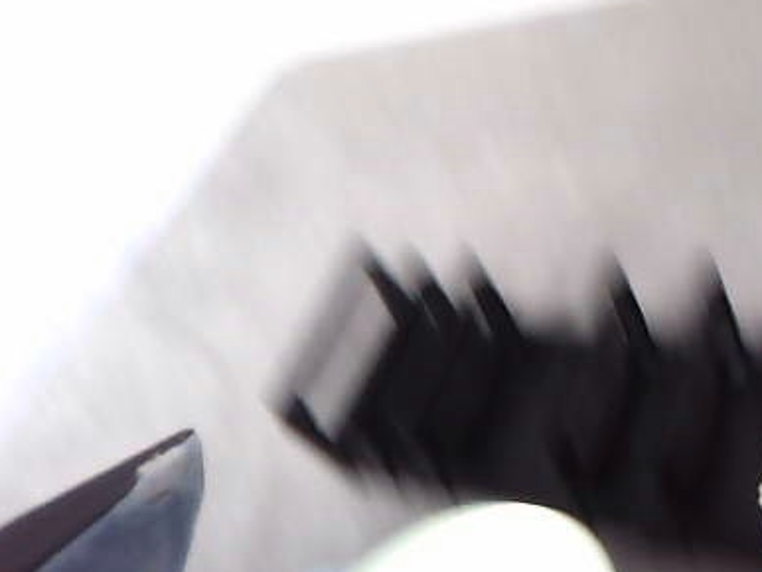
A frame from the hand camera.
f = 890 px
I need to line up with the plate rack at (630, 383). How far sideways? 0.077 meters to the right
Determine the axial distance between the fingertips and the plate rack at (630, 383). 0.306 meters
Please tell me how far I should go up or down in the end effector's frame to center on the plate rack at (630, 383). 0.150 meters down
